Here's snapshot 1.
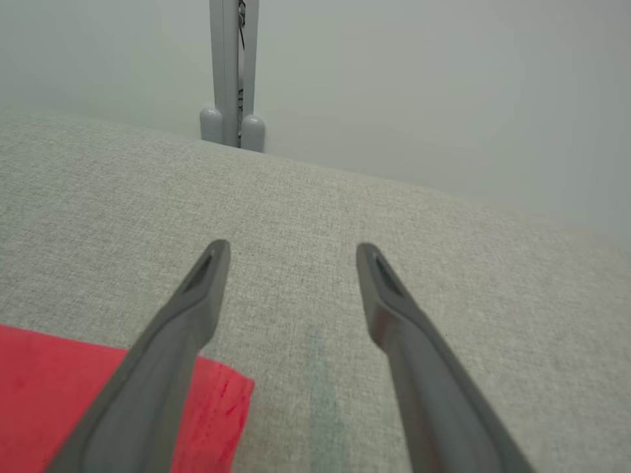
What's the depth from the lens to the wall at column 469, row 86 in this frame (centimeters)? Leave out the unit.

43.0

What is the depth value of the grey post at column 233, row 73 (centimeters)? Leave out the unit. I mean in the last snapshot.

46.7

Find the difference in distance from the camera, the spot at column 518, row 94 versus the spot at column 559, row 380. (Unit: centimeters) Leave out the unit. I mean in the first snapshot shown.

26.7

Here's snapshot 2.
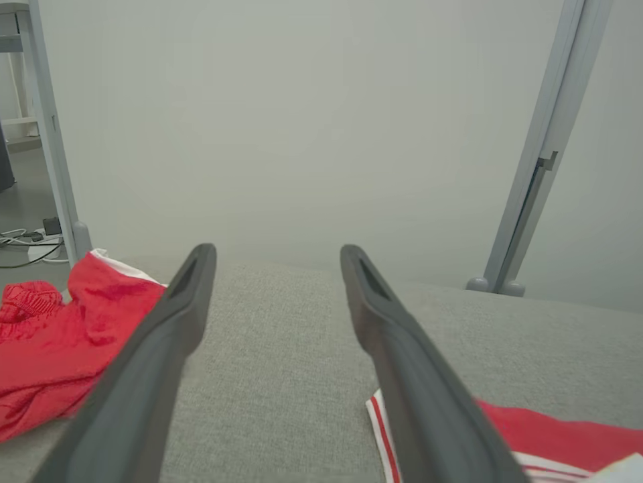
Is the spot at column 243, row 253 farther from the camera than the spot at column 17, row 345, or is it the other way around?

spot at column 243, row 253

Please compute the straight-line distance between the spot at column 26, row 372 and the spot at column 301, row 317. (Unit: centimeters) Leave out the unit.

22.4

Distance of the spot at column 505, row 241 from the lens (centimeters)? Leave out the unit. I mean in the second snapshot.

67.8

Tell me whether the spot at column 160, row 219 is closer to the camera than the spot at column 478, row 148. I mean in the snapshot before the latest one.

yes

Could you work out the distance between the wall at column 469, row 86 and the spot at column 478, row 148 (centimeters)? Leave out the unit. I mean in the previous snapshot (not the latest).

10.0

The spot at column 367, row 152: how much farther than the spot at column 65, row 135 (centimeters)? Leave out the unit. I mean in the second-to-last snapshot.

30.5

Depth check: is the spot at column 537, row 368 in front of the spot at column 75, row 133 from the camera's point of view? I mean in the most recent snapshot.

yes

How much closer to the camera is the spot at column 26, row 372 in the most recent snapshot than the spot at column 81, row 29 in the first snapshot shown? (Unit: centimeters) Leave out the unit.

23.8

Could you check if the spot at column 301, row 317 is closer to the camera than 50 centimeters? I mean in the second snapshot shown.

yes

